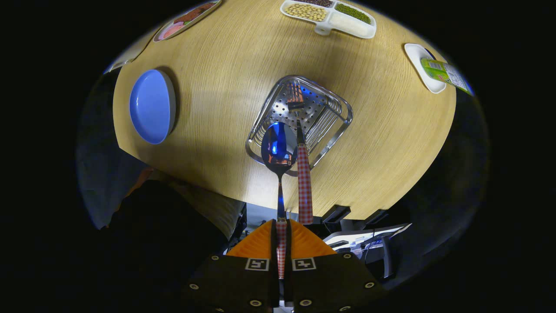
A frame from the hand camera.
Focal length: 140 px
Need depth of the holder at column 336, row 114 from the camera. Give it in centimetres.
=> around 18.9cm
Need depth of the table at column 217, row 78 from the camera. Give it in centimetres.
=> around 17.7cm
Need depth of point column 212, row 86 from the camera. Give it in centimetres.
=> around 18.6cm
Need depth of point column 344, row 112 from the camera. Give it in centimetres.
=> around 19.2cm
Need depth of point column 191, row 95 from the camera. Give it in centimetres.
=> around 19.6cm
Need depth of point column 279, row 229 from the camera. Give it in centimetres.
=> around 11.7cm
